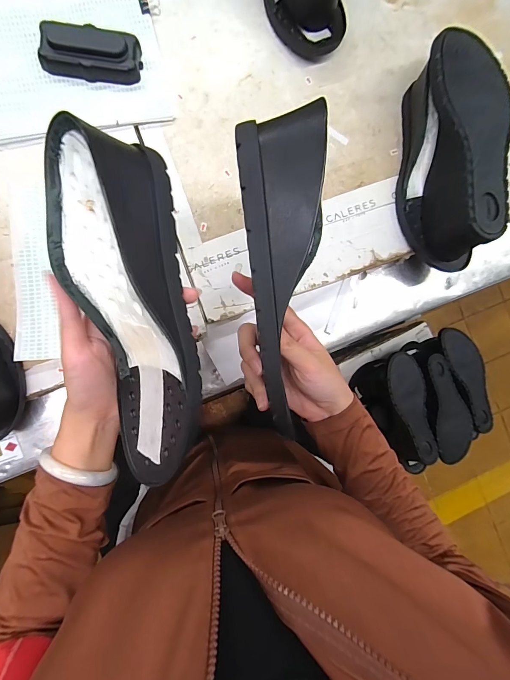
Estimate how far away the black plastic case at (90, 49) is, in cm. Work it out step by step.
Endpoints: (37, 52), (142, 63)
Actual size ~ 12.1 cm
Size in pixels = sqrt((142 - 37)**2 + (63 - 52)**2) = 106 px
Focal length ~ 330 px
Depth = focal length * actual size / size in pixels = 330 * 12.1 / 106 = 37.7 cm
